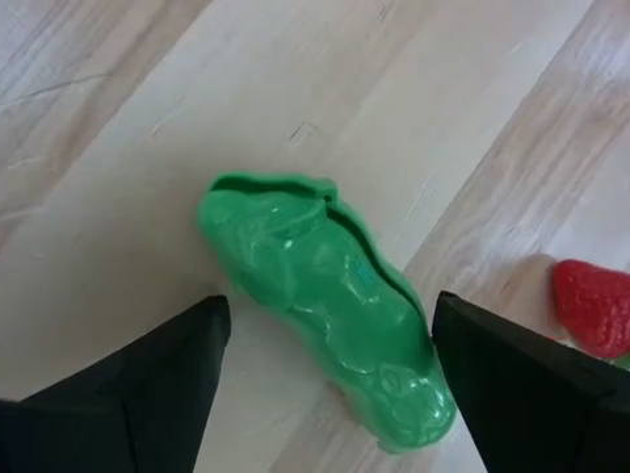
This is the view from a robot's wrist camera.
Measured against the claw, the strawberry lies right.
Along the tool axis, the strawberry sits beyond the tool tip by 18 mm.
